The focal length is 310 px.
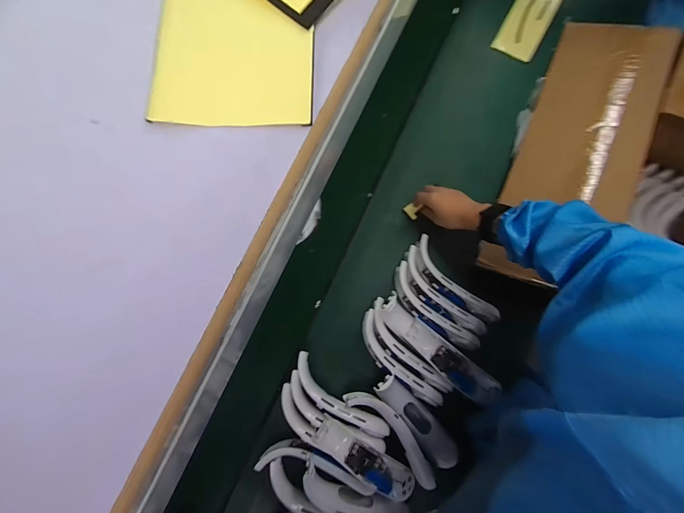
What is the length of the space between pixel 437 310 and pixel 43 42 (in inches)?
22.55

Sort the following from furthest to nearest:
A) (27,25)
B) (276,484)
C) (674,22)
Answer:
(674,22) > (276,484) > (27,25)

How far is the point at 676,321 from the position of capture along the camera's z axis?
9.09 inches

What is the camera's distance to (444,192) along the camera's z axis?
53.0cm

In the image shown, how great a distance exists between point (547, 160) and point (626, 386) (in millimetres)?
515

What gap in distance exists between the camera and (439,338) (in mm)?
525

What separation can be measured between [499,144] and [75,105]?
695 millimetres

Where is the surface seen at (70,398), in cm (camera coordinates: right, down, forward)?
(-22.3, 11.7, 25.6)

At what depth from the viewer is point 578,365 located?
247mm

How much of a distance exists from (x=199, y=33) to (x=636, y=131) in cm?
77.9

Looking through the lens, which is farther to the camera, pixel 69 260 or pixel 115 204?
pixel 115 204

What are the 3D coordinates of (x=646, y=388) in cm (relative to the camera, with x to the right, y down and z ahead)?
(18.9, 8.2, 19.4)

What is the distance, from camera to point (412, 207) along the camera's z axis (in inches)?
24.57

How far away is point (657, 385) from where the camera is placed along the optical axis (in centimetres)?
18.8

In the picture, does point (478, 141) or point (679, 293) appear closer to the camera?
point (679, 293)

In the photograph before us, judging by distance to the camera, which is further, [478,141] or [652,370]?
[478,141]

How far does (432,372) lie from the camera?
1.733 ft

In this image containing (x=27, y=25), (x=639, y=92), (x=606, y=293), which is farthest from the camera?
(x=639, y=92)

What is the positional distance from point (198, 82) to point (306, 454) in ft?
1.732

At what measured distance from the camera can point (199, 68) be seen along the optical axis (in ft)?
0.616

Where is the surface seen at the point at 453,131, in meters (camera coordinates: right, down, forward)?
(0.254, -0.285, 0.710)

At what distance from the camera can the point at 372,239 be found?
2.077 ft

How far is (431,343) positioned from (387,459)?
0.199 meters
